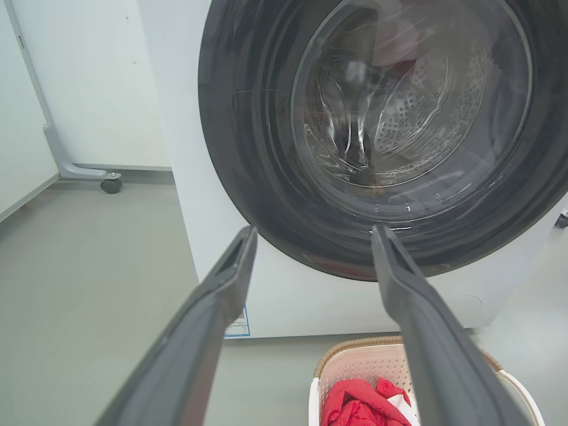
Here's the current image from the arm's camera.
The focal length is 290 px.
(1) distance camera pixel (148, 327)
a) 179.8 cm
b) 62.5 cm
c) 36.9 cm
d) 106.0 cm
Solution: b)
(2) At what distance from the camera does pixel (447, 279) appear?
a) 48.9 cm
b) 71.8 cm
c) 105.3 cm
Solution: a)
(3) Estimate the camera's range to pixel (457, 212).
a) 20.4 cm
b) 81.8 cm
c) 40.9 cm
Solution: c)
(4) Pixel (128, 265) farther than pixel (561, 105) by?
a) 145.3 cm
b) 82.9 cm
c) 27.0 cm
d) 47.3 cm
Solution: d)
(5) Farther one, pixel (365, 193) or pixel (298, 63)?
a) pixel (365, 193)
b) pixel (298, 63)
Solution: a)
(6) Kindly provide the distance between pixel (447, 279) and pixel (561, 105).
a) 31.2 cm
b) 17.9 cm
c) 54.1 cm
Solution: a)
